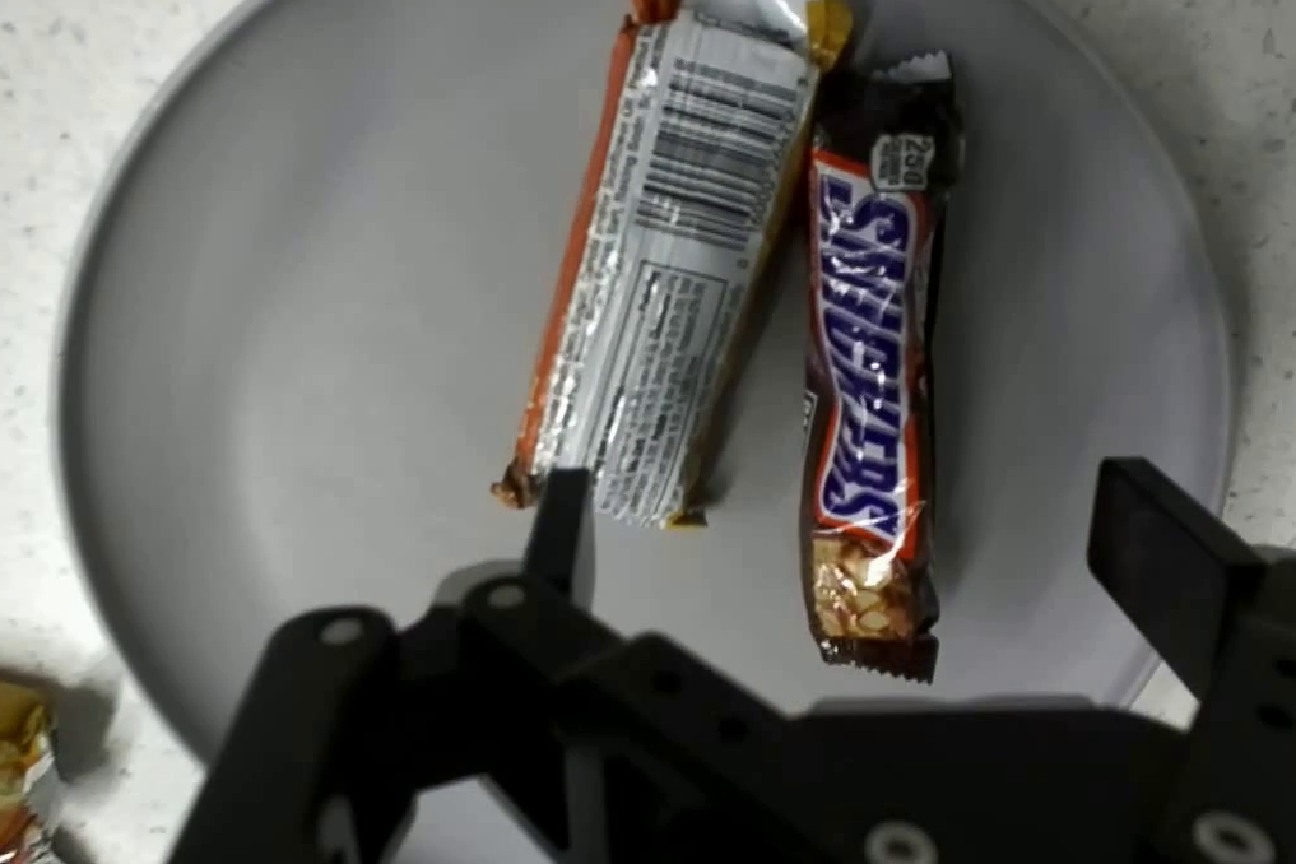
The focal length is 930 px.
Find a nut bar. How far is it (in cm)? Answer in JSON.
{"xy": [883, 161], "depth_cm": 17.5}
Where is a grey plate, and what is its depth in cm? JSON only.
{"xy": [306, 311], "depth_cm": 20.7}
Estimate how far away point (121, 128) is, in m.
0.196
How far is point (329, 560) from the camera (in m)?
0.229
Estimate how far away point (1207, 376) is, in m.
0.222
